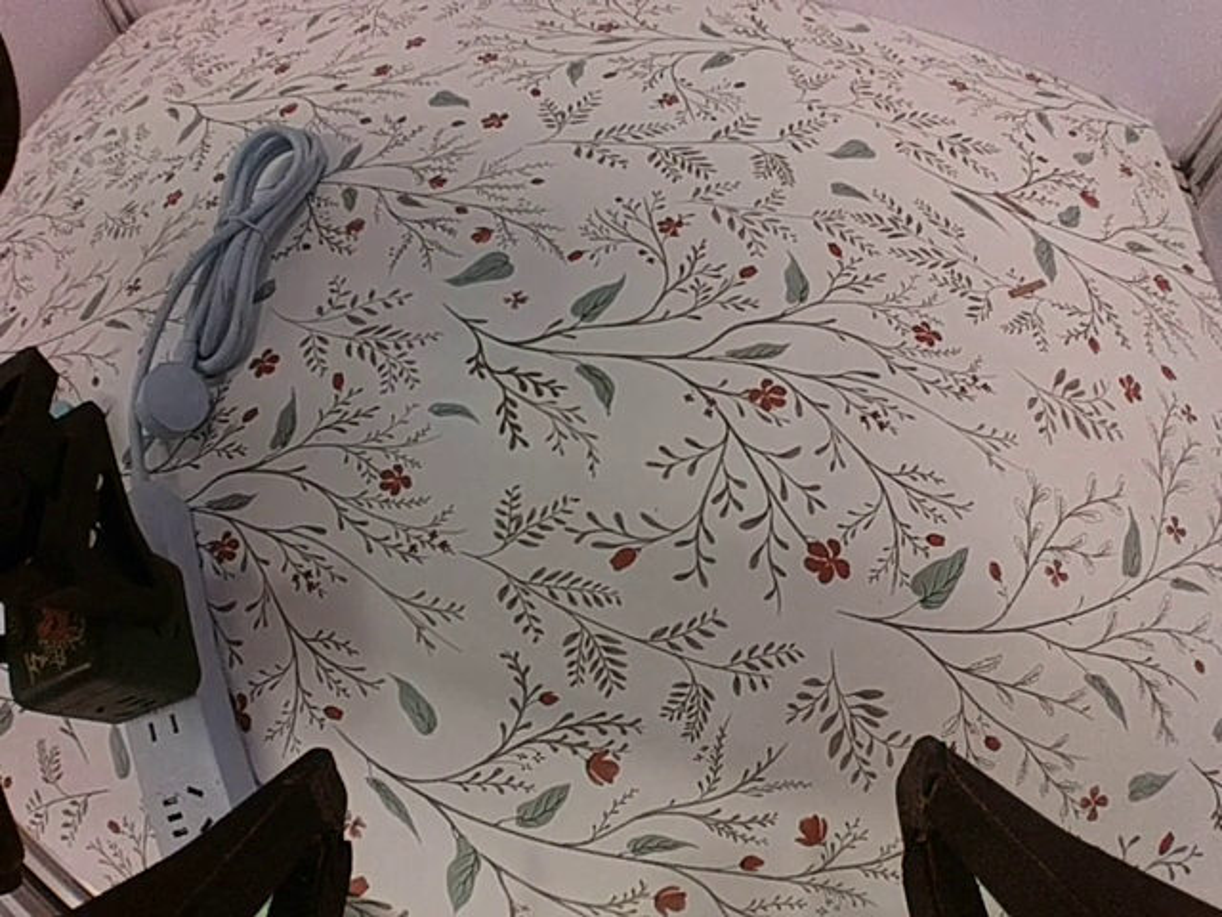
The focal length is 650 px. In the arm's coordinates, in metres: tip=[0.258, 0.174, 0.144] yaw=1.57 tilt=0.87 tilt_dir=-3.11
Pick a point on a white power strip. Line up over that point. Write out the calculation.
White power strip: pixel (188, 753)
Spot straight below the gripper: (636, 760)
Gap right in the image ≈ -0.169 m
Gap up in the image ≈ -0.011 m
Image right, in the arm's axes = (cos(yaw), sin(yaw)) = (cos(1.57), sin(1.57)) = (0.001, 1.000)
Image up, in the arm's axes = (-sin(yaw), cos(yaw)) = (-1.000, 0.001)
Move = gap right × image right + gap up × image up = -0.169 × (0.001, 1.000) + (-0.011) × (-1.000, 0.001) = (0.011, -0.169) m
New position = tip + move = (0.258, 0.174) + (0.011, -0.169) = (0.269, 0.005) m
Length of the move = √(0.011² + (-0.169)²) = 0.169 m
Lined up before moving (within 0.02 m)? 0.169 ≥ 0.02, so no
